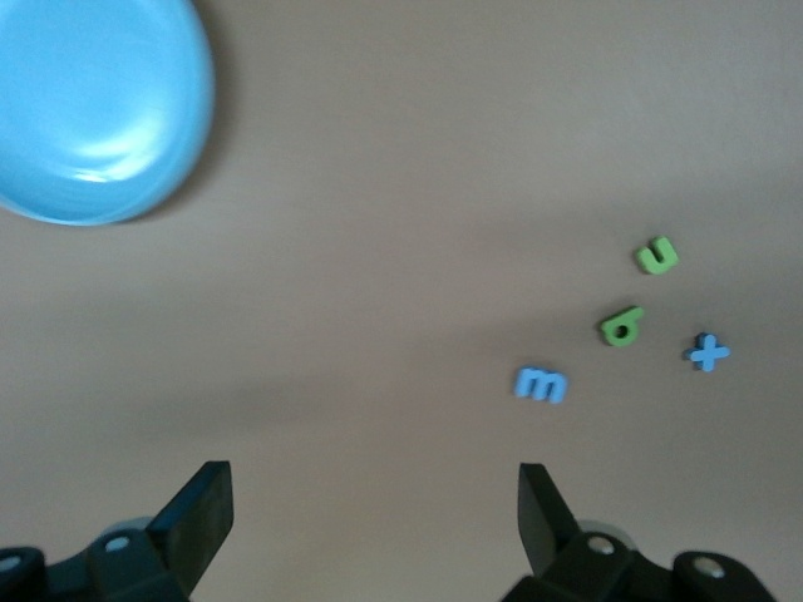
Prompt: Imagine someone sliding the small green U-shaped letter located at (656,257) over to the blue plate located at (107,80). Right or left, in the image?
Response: left

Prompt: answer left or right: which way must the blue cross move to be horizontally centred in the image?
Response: left

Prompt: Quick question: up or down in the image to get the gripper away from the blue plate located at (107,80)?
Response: down

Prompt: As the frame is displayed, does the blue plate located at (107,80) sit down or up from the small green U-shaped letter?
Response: up

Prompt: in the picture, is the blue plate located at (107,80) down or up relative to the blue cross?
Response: up

